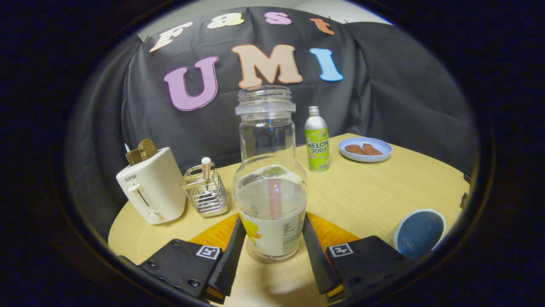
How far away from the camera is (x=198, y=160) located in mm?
634

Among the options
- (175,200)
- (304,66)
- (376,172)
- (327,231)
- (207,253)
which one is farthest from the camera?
(304,66)

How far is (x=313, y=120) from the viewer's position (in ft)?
1.028

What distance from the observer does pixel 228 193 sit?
12.93 inches

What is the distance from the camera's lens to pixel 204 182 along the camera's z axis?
0.217 m

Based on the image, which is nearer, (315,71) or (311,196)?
(311,196)

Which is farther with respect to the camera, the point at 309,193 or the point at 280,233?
the point at 309,193

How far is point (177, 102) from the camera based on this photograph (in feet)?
1.623

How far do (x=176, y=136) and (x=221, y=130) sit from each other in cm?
24.4

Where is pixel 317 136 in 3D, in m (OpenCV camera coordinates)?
(0.097, -0.061, 0.317)

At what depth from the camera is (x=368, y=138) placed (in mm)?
469

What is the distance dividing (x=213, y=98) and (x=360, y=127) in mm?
866

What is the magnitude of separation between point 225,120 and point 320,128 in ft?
1.523

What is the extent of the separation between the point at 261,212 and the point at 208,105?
0.642 metres

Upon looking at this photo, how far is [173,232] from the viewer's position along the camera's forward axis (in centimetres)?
19.1

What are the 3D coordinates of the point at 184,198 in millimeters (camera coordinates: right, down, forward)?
(-244, 118, 297)

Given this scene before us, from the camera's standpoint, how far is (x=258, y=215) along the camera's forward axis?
0.093 m

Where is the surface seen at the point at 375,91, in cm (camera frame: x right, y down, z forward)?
(68.3, -53.9, 66.7)

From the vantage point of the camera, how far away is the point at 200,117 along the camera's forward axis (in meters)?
0.560

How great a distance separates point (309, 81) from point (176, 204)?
0.813m

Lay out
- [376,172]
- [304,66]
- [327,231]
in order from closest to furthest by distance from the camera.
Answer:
[327,231], [376,172], [304,66]

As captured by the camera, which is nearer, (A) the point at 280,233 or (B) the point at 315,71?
(A) the point at 280,233

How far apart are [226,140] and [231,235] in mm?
604
